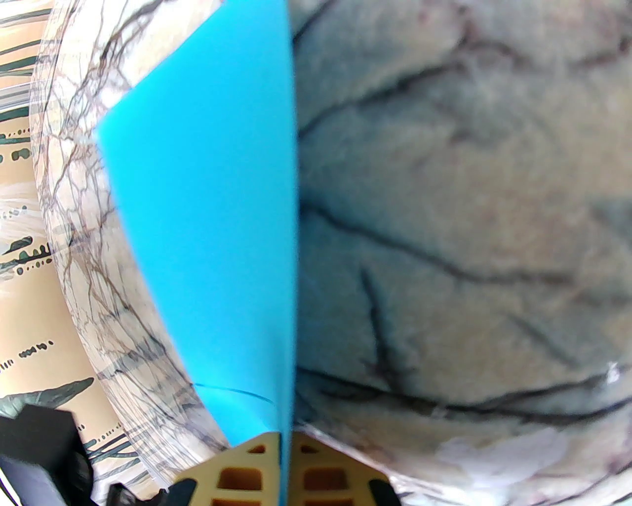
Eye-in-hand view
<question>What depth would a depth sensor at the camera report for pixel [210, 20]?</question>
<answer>about 74 mm</answer>
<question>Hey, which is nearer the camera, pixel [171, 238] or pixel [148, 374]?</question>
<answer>pixel [171, 238]</answer>
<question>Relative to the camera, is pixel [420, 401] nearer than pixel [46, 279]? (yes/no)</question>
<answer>yes</answer>
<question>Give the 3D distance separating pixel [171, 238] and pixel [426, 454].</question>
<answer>about 110 mm</answer>
